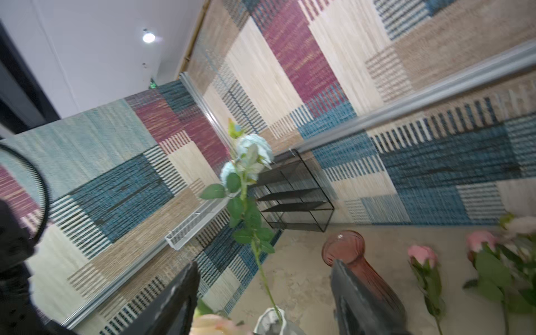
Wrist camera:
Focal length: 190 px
Counting only the direction the gripper points, the vase located at 343,247 is ahead of the jaw tips by 25.6 cm.
The left-right offset of the vase located at 343,247 with respect to the end effector is 19.1 cm to the right.
